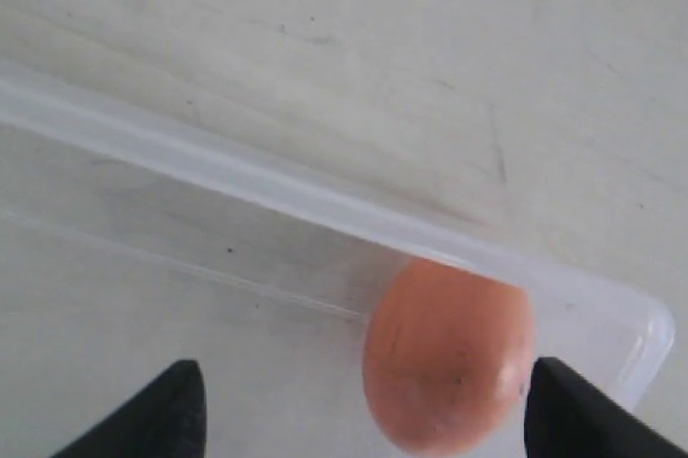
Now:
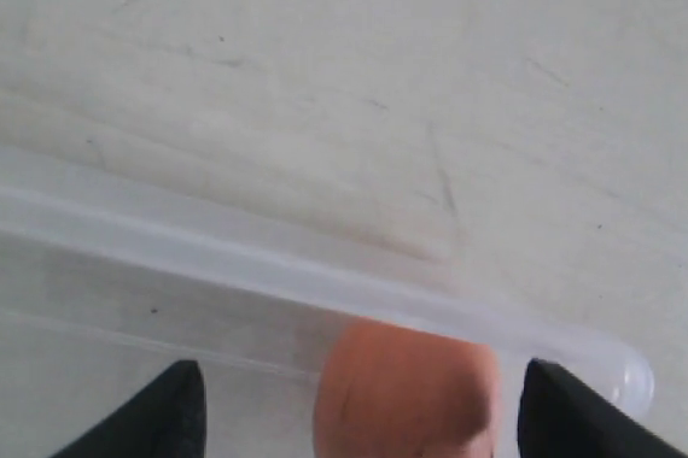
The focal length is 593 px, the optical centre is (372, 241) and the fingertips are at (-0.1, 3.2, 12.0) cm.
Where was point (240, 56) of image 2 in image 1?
[327, 34]
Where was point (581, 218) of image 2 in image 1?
[623, 197]
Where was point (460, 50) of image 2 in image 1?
[525, 40]
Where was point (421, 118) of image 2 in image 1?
[483, 99]
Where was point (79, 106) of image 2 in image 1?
[183, 71]
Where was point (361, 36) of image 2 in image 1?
[435, 23]
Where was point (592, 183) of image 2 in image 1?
[637, 166]
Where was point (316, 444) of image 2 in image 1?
[366, 373]
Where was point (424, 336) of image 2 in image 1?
[472, 283]
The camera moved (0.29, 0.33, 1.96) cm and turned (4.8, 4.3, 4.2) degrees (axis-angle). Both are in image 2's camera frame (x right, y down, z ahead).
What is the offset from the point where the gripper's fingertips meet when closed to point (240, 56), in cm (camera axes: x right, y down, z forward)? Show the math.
Match in image 1: (327, 34)
Lens distortion: small
Corrected for the turn = (327, 34) rotated by (-4.8, -4.3, -4.2) degrees = (271, 92)
Parallax in y = 92 - 56 = 36 px
Pixels from centre = 92 - 241 = -149 px
Depth = (focal length * move down - pixels from centre * move ahead) / parallax = (593 * 0.33 - (-149) * 1.96) / 36 = (195.69 - (-292.04)) / 36 = 487.73 / 36 = 13.5 cm
Right of the camera = (x - centre x) * depth / focal length = (240 - 372) * 13.5 / 593 = -3.0 cm
Down from the camera = (y - centre y) * depth / focal length = (56 - 241) * 13.5 / 593 = -4.2 cm
Offset = (right, down, depth) - fingertips = (-3.0, -4.2, 13.5) - (-0.1, 3.2, 12.0) = (-2.9, -7.4, 1.5) cm
Would the fingertips close on that exact spot? no
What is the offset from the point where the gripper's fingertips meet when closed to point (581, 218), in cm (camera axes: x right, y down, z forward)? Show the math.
Match in image 1: (623, 197)
Lens distortion: small
Corrected for the turn = (623, 197) rotated by (-4.8, -4.3, -4.2) degrees = (569, 231)
Parallax in y = 231 - 218 = 13 px
Pixels from centre = 231 - 241 = -10 px
Depth = (focal length * move down - pixels from centre * move ahead) / parallax = (593 * 0.33 - (-10) * 1.96) / 13 = (195.69 - (-19.6)) / 13 = 215.29 / 13 = 16.6 cm
Right of the camera = (x - centre x) * depth / focal length = (581 - 372) * 16.6 / 593 = 5.9 cm
Down from the camera = (y - centre y) * depth / focal length = (218 - 241) * 16.6 / 593 = -0.6 cm
Offset = (right, down, depth) - fingertips = (5.9, -0.6, 16.6) - (-0.1, 3.2, 12.0) = (6.0, -3.8, 4.6) cm
Would the fingertips close on that exact spot? no
